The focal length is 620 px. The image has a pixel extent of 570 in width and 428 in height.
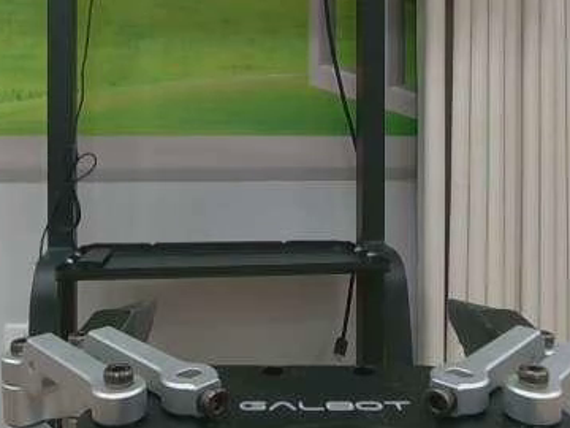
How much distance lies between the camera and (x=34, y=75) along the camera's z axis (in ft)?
3.58

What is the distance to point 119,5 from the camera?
3.605 feet

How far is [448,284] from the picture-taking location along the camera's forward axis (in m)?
1.07

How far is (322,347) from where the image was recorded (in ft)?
3.96

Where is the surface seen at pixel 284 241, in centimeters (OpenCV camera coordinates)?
(-0.2, 5.0, 114.6)

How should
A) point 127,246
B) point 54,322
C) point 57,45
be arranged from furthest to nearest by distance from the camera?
point 127,246 → point 57,45 → point 54,322

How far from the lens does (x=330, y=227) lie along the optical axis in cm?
118.6

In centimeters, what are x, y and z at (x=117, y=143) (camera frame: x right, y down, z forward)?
(-30.6, -13.0, 112.2)

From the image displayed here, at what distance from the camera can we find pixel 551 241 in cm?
108.6

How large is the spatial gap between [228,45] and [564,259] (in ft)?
2.33

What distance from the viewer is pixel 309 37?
1.15 m

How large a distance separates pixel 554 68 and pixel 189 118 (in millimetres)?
654

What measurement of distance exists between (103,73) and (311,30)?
392 mm

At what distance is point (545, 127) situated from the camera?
107.0 cm

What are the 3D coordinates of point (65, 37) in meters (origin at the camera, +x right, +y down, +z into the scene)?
(-0.349, -0.281, 0.958)

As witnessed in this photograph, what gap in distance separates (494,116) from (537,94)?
8.7cm

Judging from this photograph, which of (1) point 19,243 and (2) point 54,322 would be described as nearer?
(2) point 54,322

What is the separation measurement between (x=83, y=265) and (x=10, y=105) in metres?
0.40

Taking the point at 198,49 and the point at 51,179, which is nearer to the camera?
the point at 51,179

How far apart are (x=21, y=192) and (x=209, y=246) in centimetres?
35.7

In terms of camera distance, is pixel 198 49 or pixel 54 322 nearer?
pixel 54 322

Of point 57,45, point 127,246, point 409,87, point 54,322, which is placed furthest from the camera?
point 409,87

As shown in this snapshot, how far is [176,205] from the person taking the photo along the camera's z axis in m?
1.15
